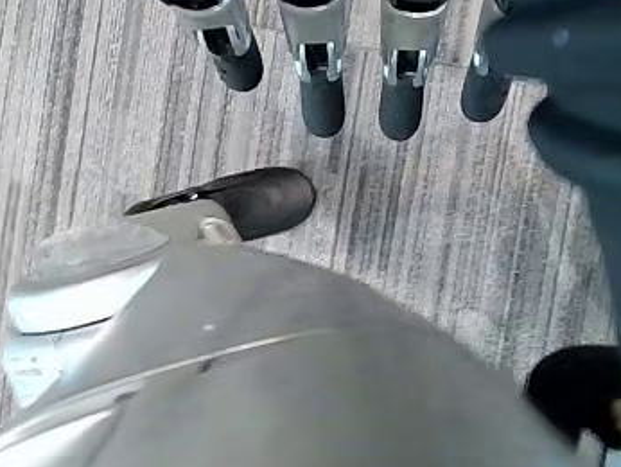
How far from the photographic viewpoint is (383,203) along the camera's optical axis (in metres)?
0.534

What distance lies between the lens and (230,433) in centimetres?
11.0

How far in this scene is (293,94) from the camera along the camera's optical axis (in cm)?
53.0

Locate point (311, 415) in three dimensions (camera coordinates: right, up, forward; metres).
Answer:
(0.000, -0.035, 0.108)

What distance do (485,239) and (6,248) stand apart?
44.1cm

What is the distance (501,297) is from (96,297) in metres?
0.396

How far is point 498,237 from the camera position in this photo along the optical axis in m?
0.531

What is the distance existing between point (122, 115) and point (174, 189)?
79 millimetres

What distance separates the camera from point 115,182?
1.756ft

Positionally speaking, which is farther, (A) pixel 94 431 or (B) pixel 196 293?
(B) pixel 196 293

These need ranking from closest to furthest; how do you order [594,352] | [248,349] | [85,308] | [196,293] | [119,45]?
[594,352] → [248,349] → [196,293] → [85,308] → [119,45]

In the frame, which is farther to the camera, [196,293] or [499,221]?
[499,221]

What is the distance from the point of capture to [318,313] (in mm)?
150

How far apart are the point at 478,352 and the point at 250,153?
29.5 cm

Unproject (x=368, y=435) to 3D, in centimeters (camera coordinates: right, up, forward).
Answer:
(1.1, -3.6, 9.9)

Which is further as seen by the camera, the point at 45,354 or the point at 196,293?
the point at 45,354

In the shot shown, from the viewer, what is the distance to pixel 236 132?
53.2 centimetres

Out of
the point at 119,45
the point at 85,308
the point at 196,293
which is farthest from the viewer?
the point at 119,45

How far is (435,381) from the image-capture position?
0.113m

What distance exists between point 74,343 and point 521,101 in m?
0.442

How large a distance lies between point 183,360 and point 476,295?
17.24 inches

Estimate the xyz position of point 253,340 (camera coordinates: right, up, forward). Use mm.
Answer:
(-14, -27, 144)

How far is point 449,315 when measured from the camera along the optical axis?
53.8 cm
